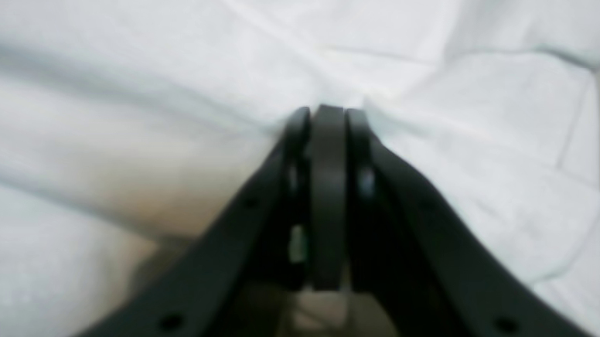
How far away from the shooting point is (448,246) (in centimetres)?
7.0

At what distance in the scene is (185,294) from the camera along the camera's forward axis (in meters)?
0.065

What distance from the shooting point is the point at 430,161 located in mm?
117

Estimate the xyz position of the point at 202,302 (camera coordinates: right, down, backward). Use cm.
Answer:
(-1.4, 2.0, -6.3)

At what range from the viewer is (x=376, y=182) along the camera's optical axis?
0.305 ft

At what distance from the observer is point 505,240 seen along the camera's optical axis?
0.116 metres

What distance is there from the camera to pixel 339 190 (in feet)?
0.303

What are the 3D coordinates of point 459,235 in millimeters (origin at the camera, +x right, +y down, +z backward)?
(28, 12, -73)

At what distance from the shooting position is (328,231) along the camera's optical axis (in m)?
0.093

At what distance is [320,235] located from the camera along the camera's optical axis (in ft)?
0.306

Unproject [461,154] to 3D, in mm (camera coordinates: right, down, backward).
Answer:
(46, -4, -117)

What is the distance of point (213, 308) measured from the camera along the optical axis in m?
0.062
